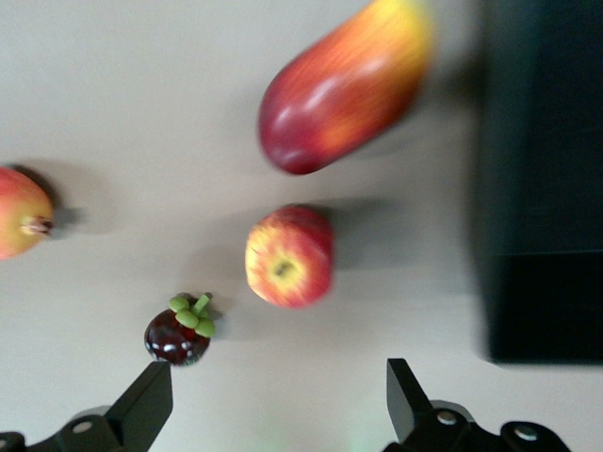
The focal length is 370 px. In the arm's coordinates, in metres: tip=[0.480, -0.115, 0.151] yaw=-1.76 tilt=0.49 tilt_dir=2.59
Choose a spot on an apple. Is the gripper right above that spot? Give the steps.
Apple: at (289, 257)
Where the gripper would land: (319, 234)
Gap right in the picture: about -0.018 m
Gap up in the picture: about -0.008 m
Picture right, in the arm's axes = (cos(yaw), sin(yaw)) = (cos(-1.76), sin(-1.76)) = (-0.188, -0.982)
Picture up, in the arm's axes = (-sin(yaw), cos(yaw)) = (0.982, -0.188)
Move = gap right * picture right + gap up * picture up = -0.018 * (-0.188, -0.982) + (-0.008) * (0.982, -0.188) = (-0.004, 0.019) m
Goal = tip + move = (0.480, -0.115) + (-0.004, 0.019) = (0.476, -0.096) m
Distance to move = sqrt((-0.004)^2 + 0.019^2) = 0.019 m
Lined up (within 0.02 m)? 0.019 < 0.02, so yes
